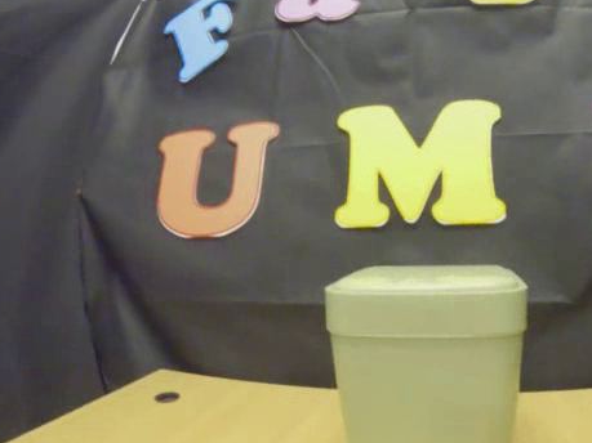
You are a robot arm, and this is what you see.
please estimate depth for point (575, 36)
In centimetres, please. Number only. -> 67.0
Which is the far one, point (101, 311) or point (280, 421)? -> point (101, 311)
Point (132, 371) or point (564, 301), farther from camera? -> point (132, 371)
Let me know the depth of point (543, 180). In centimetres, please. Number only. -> 68.2
